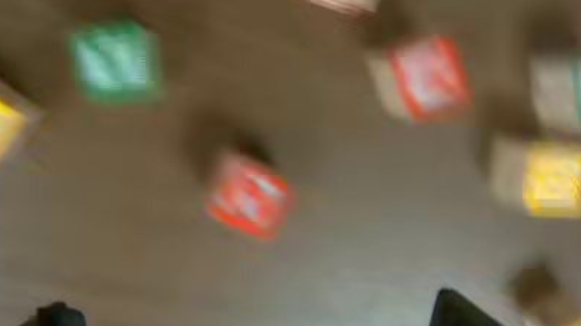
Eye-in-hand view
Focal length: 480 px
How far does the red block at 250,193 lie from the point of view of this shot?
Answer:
~22.8 cm
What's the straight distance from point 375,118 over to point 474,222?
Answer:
~8.9 cm
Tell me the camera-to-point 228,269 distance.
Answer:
~26.9 cm
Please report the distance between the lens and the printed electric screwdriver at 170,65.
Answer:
printed electric screwdriver not found
